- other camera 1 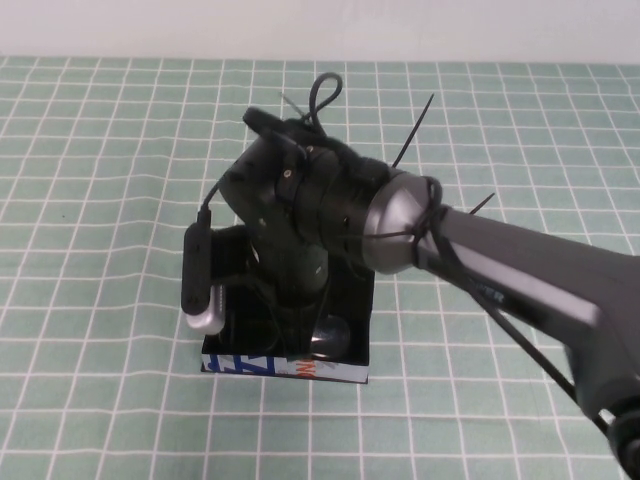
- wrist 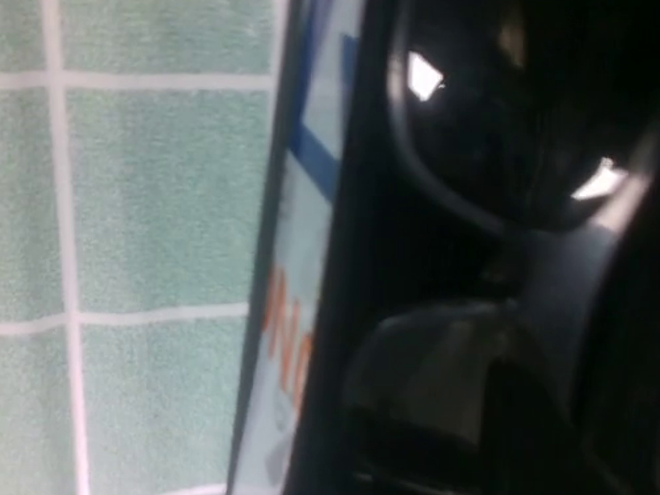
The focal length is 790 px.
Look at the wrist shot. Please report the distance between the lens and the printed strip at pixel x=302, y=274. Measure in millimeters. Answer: ~139 mm
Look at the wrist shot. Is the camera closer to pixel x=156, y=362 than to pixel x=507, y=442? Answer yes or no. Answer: No
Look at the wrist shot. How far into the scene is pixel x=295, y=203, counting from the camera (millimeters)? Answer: ~143 mm
